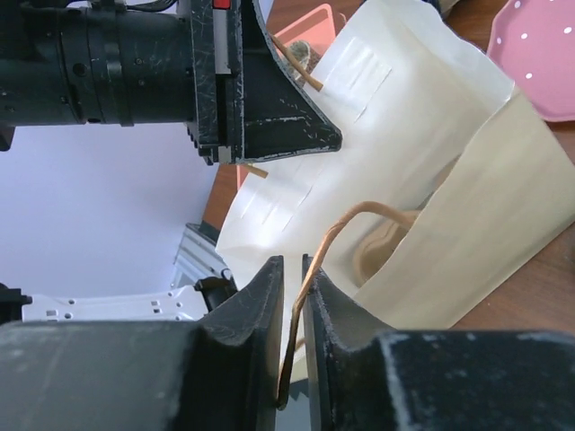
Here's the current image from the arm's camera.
Q1. Find the distance between point (87, 40) and point (45, 288). In centimeters, please. No need to be exact. Answer in JSON.
A1. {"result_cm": 60}

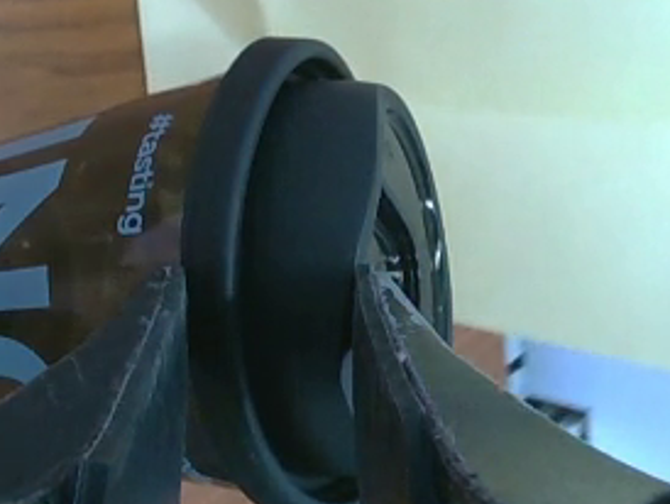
Q2. Find the distance between point (517, 55) and point (512, 490). In centimeters, please. No need to be exact. Answer in JSON.
A2. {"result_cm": 17}

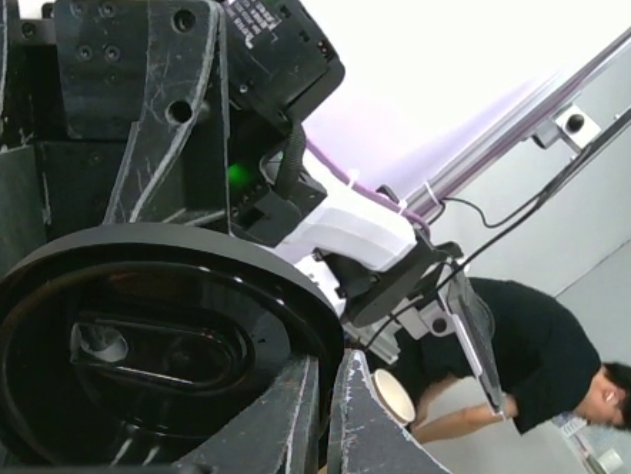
Q3. Find the distance between point (89, 401) and point (89, 122). In centimeters, please. No need to be exact. Answer in JSON.
A3. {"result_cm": 11}

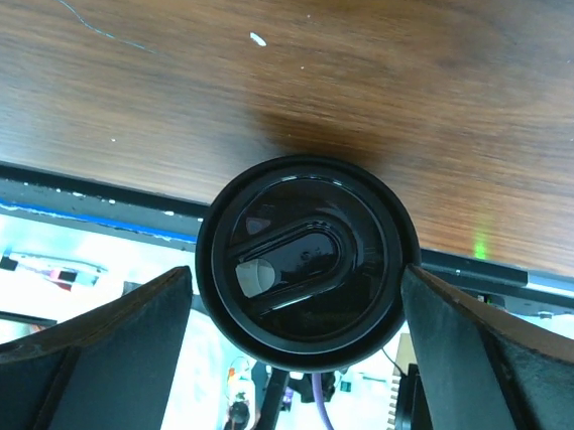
Q4. Find the distance between point (25, 254) and point (96, 347). In centimeters, please. No need to be exact. Answer in JSON.
A4. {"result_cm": 67}

